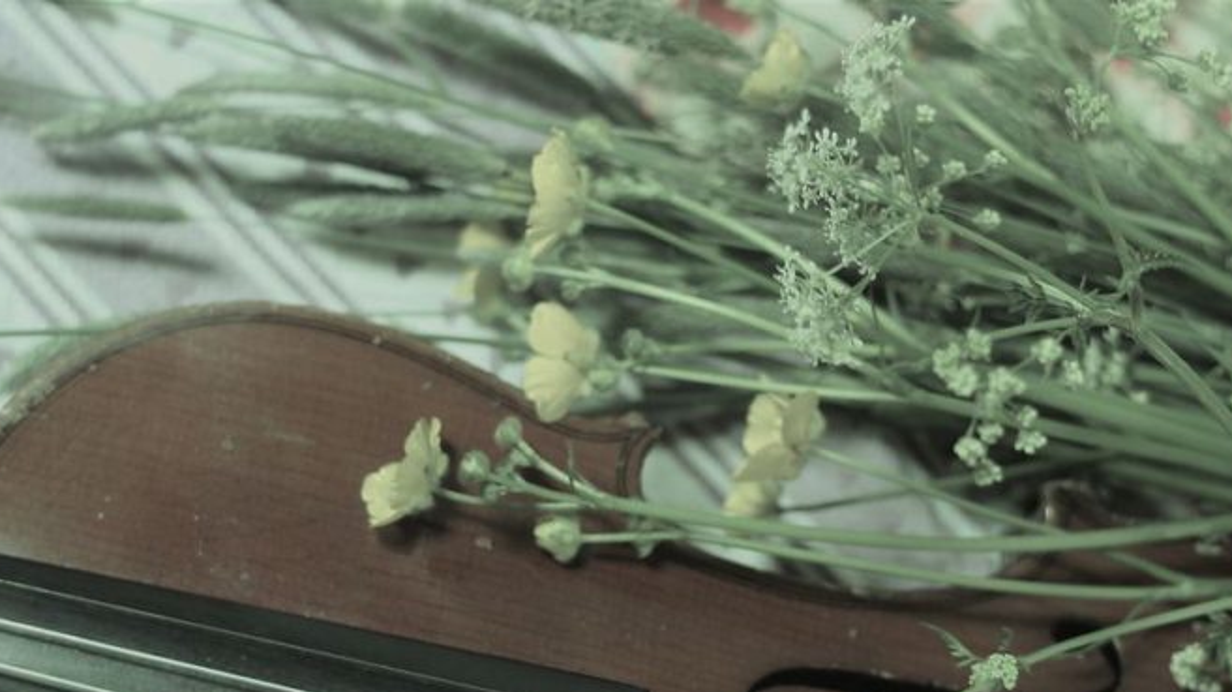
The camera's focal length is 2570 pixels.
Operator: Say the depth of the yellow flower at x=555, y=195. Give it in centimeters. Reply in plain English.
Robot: From the lens, the yellow flower at x=555, y=195 is about 43.6cm away.
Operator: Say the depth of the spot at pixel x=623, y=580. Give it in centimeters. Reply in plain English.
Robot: From the lens, the spot at pixel x=623, y=580 is about 45.7cm away.
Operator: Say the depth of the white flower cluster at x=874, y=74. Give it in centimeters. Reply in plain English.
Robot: From the lens, the white flower cluster at x=874, y=74 is about 39.9cm away.
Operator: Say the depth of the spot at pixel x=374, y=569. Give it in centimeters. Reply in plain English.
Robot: From the lens, the spot at pixel x=374, y=569 is about 45.5cm away.
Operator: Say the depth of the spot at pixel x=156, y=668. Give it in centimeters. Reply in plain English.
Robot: From the lens, the spot at pixel x=156, y=668 is about 43.1cm away.
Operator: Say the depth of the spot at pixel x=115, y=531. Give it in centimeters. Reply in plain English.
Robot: From the lens, the spot at pixel x=115, y=531 is about 45.3cm away.
